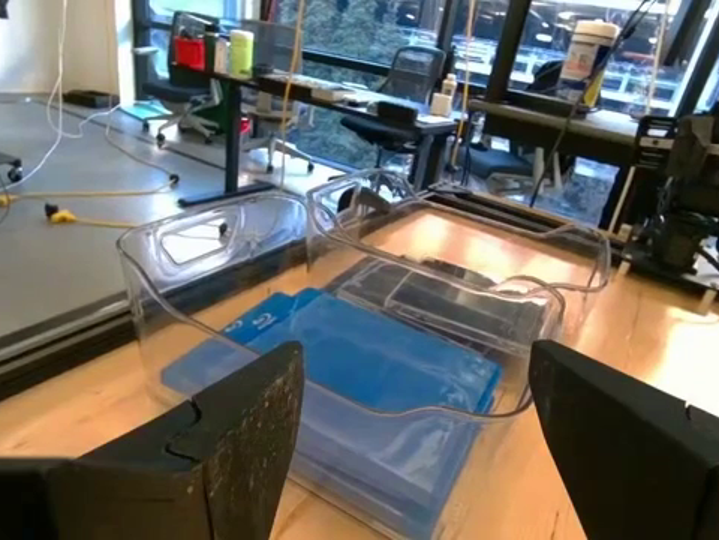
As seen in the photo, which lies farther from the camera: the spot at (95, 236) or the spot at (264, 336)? It would be the spot at (95, 236).
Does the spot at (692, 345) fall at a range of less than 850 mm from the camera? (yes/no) Yes.
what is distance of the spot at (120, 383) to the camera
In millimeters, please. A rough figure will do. Approximately 332 mm.
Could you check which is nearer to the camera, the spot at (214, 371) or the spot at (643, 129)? The spot at (214, 371) is closest.
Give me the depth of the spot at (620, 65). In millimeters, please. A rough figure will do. I'd say 1283 mm.
